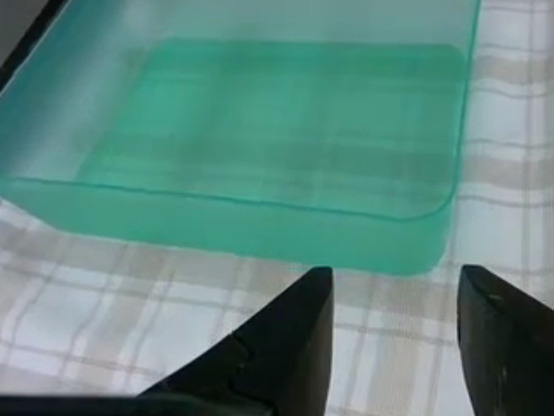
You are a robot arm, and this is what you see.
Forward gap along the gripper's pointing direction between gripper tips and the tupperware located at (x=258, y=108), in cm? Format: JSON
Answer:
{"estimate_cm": 25.8}
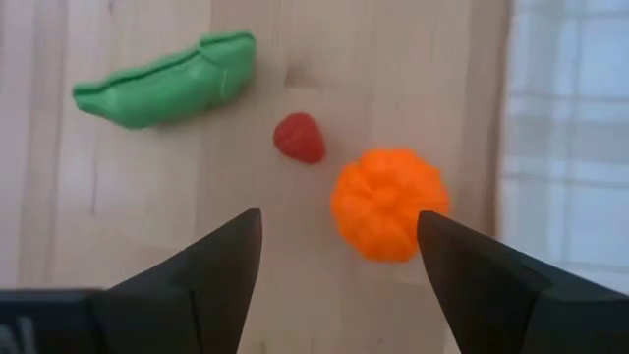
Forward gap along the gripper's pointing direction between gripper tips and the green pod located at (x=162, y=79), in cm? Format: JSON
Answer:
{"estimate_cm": 7.0}
